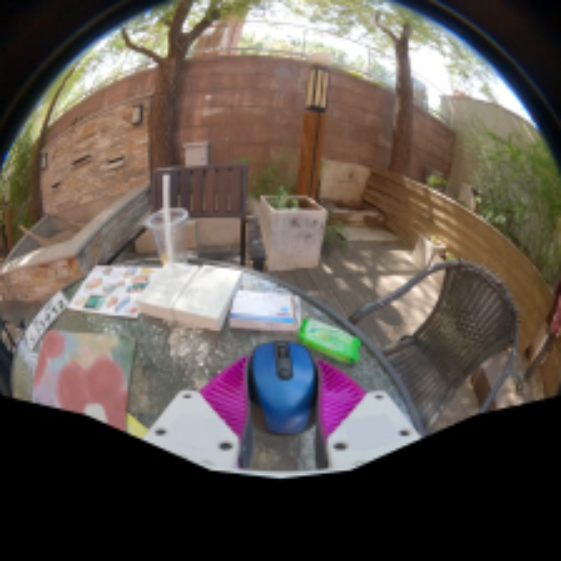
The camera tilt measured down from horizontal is 37 degrees.
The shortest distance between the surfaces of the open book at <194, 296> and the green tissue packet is 4.2 inches.
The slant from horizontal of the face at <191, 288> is 1 degree.
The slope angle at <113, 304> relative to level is 1 degree.
